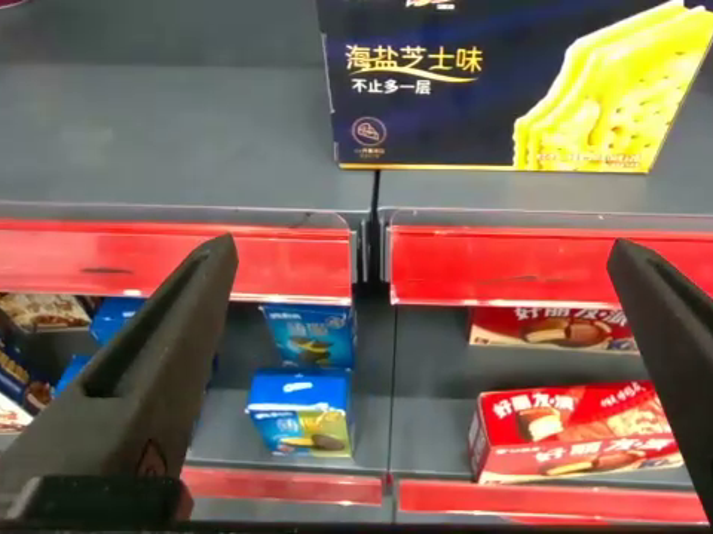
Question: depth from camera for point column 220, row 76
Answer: approx. 12.7in

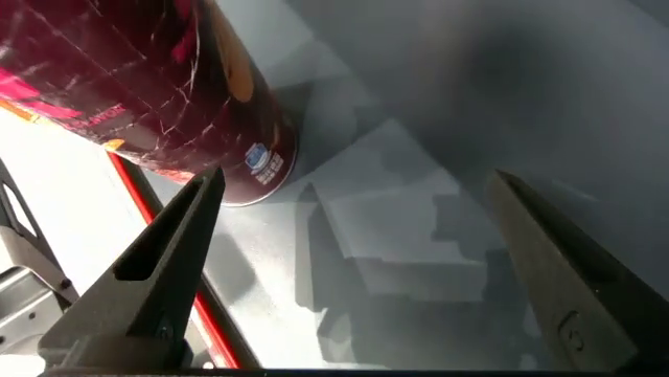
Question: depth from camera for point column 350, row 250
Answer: approx. 7.4in

